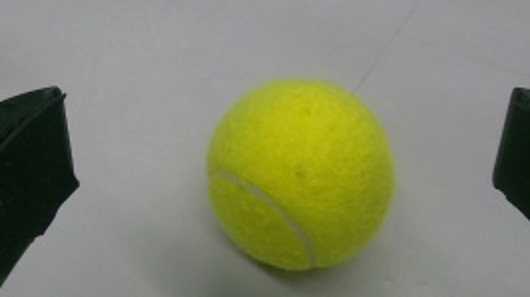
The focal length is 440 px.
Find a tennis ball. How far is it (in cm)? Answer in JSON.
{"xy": [297, 158], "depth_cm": 12.8}
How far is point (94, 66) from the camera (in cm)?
25.4
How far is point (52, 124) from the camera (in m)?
0.08
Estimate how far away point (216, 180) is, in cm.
14.2
